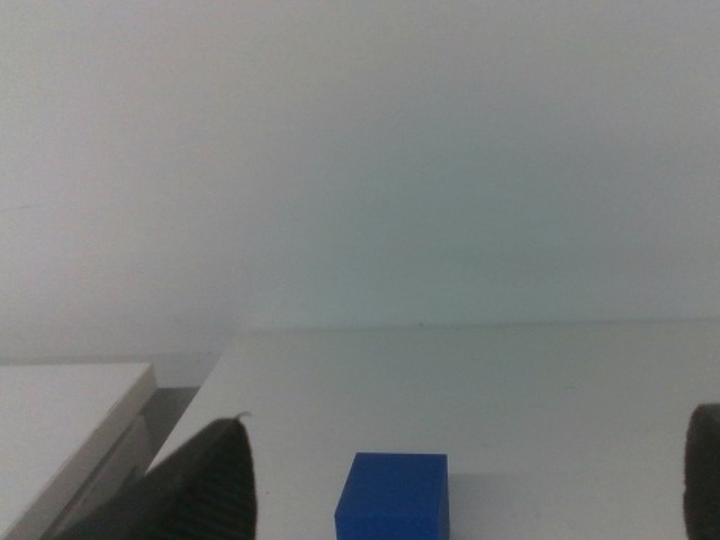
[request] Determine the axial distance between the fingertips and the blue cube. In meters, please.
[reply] 0.177
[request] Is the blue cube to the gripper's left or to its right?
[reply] left
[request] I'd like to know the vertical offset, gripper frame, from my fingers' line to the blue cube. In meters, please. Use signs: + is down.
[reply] +0.147
